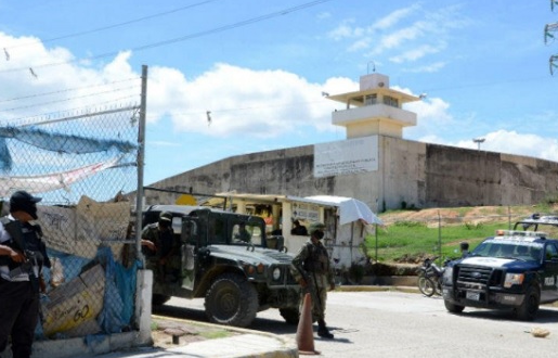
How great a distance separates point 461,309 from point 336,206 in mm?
9284

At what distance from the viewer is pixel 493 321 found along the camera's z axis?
48.1 ft

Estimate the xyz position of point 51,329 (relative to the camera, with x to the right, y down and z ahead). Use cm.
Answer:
(-235, 155, 757)

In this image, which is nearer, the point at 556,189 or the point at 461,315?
the point at 461,315

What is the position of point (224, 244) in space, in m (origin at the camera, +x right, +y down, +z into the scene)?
(-0.93, 1.12, 12.54)

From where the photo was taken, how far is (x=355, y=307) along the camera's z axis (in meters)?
16.0

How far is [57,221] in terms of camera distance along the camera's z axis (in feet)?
25.2

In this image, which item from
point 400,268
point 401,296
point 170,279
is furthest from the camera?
point 400,268

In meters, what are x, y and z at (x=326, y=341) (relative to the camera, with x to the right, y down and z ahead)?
(0.68, 2.32, 10.42)

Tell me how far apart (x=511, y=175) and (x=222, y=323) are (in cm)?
3830

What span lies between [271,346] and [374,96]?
39279mm

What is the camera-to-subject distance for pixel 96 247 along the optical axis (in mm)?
8091

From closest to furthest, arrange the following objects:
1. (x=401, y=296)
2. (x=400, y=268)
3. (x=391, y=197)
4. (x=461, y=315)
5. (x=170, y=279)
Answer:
(x=170, y=279), (x=461, y=315), (x=401, y=296), (x=400, y=268), (x=391, y=197)

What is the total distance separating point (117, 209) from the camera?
8.34m

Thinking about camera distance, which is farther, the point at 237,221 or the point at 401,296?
the point at 401,296

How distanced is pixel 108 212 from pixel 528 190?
4278 centimetres

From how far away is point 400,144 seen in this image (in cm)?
4185

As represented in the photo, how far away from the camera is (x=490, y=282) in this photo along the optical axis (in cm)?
1498

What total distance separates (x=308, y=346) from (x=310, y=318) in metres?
0.37

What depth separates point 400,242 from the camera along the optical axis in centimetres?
2867

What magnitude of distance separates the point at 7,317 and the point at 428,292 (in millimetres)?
15943

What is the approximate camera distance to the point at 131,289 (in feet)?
27.6
